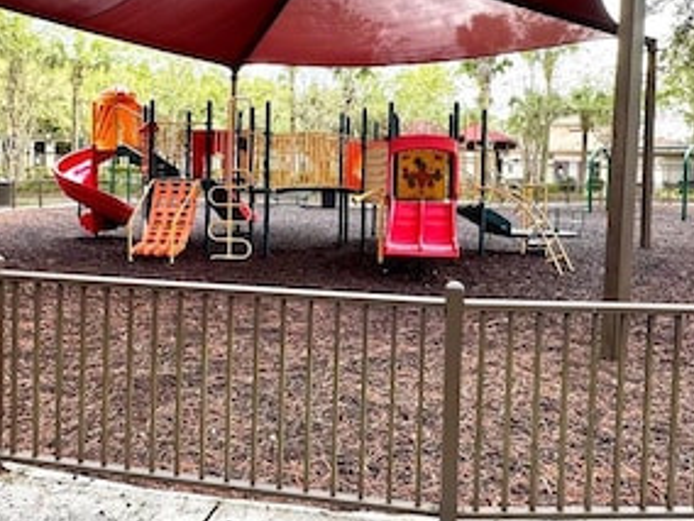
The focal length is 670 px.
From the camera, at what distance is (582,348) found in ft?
18.1

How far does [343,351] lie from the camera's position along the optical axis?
5.28 m

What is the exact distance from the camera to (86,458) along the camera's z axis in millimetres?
3435

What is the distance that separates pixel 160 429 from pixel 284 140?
850 centimetres

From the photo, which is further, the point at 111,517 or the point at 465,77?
the point at 465,77

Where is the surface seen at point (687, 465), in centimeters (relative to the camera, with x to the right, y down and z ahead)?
(171, 101, 356)

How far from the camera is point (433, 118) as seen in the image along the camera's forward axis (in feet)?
112

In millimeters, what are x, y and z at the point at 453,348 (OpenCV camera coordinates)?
(429, 338, 2794)

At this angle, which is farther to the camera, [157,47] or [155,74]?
[155,74]

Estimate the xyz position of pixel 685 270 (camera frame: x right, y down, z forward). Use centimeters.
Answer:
(445, 7, 903)

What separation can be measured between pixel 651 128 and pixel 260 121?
31.0 metres

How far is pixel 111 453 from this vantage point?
142 inches

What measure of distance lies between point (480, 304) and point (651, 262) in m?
7.71

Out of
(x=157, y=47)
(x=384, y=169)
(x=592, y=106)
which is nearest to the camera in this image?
(x=384, y=169)

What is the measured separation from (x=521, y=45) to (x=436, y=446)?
8.92 m

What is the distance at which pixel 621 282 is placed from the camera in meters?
4.46

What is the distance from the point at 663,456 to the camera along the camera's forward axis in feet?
12.1

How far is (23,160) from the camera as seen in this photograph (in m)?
33.8

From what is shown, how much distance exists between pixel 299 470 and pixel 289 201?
19.7m

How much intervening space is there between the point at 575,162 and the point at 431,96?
28.1 metres

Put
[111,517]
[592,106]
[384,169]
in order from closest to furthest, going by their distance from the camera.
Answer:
[111,517] < [384,169] < [592,106]

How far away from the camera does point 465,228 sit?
593 inches

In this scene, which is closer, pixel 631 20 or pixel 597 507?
pixel 597 507
